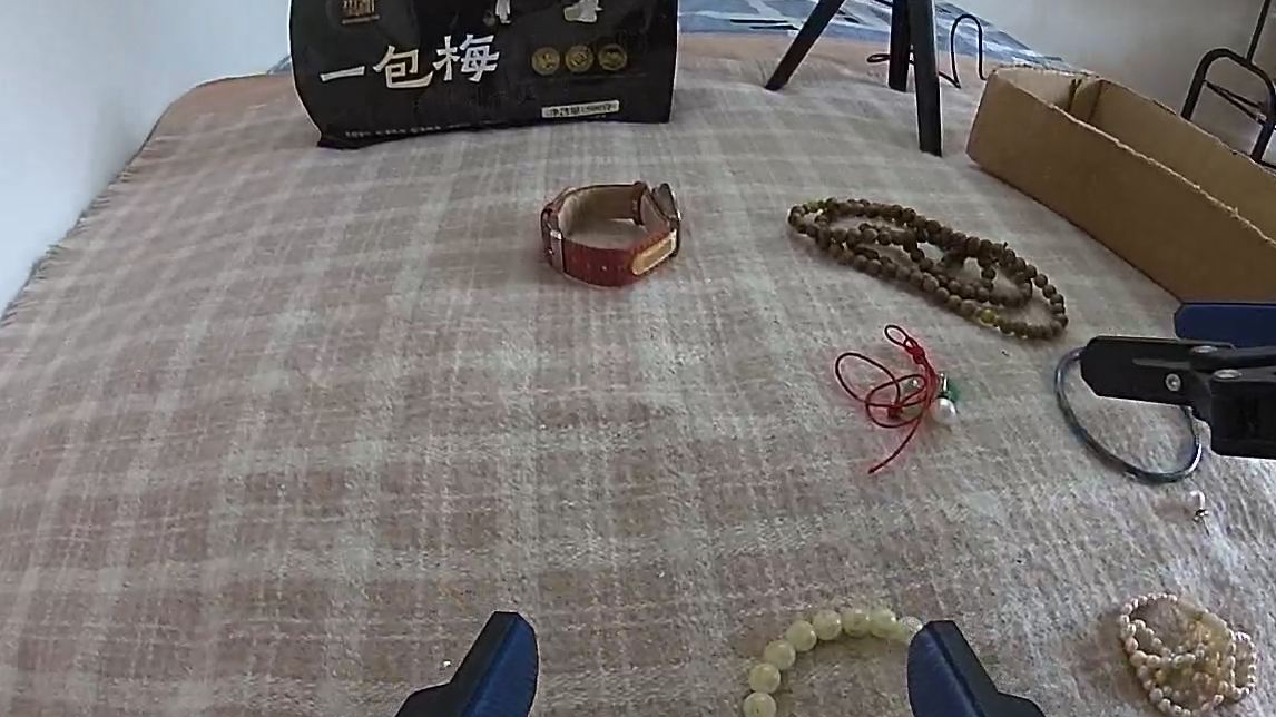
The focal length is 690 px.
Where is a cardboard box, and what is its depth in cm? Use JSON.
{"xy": [1179, 204], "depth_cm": 27.1}
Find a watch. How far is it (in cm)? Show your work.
Location: (635, 204)
Edges: (542, 240), (681, 230)
Size in the image = √((681 − 542)² + (240 − 230)²) = 139 px
True size ≈ 5.6 cm
Depth = focal length × true size ÷ size in the image = 690 × 5.6 ÷ 139 = 27.8 cm
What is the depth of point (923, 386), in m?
0.23
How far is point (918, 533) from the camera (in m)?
0.19
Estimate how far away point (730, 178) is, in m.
0.33
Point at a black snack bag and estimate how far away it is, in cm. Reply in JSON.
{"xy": [523, 8], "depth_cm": 32.6}
